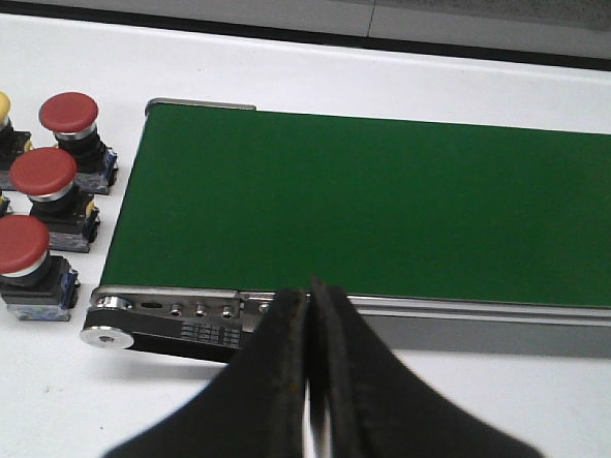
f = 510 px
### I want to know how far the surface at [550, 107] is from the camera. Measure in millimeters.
Roughly 514 mm from the viewpoint.

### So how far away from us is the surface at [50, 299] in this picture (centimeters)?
That's 31.8 cm.

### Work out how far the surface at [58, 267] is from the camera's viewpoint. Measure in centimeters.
The depth is 32.2 cm.

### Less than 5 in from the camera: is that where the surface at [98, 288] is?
no

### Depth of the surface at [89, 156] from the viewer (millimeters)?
Somewhere near 372 mm.

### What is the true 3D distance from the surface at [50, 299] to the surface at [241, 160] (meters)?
Around 0.147 m.

